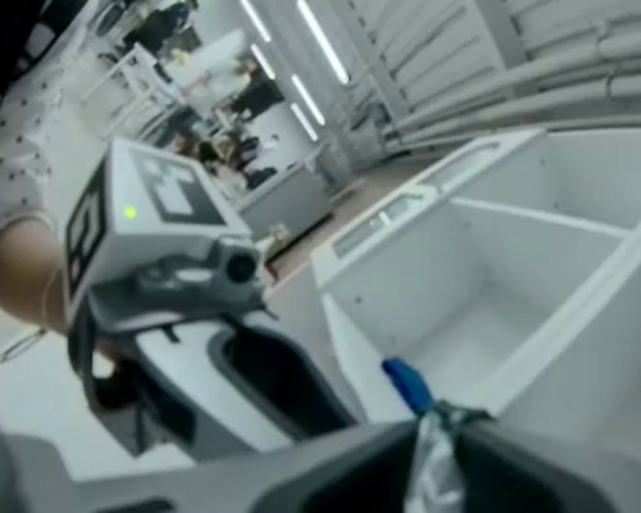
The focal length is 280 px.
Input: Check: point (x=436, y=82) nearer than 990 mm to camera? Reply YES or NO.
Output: NO
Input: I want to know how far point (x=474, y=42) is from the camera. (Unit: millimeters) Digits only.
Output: 1538
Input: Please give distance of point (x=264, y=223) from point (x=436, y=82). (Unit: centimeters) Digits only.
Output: 201.4
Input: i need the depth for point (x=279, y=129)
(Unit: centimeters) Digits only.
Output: 730.0
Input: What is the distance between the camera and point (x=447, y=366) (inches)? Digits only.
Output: 19.0
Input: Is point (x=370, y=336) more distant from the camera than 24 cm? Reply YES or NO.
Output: YES
